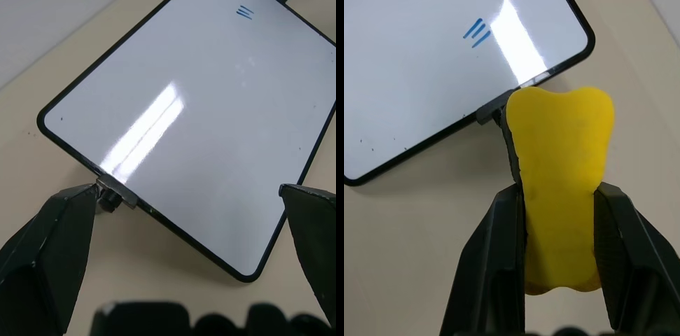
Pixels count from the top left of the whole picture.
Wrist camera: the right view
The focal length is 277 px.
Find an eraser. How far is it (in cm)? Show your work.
Pixel: (562, 189)
Edges: (559, 93), (559, 286)
Span in the image = 286 - 93 = 193 px
Real span ≈ 6.3 cm
Depth = focal length * real span / span in the image = 277 * 6.3 / 193 = 9.0 cm
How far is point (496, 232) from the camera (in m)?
0.069
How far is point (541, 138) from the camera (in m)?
0.086
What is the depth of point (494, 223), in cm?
7.2
